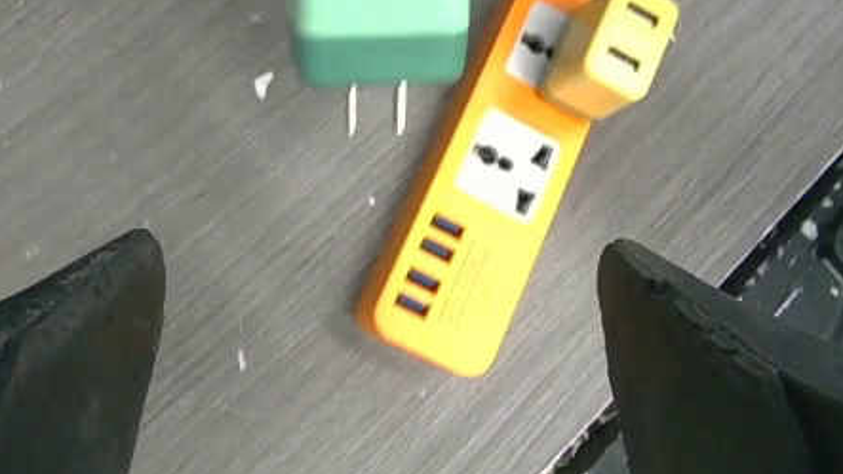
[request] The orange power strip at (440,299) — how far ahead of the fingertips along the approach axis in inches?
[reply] About 2.7 inches, forward only.
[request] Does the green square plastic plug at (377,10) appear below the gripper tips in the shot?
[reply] No.
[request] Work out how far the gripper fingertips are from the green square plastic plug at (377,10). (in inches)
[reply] That's about 2.4 inches.
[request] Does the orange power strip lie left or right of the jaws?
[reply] Right!
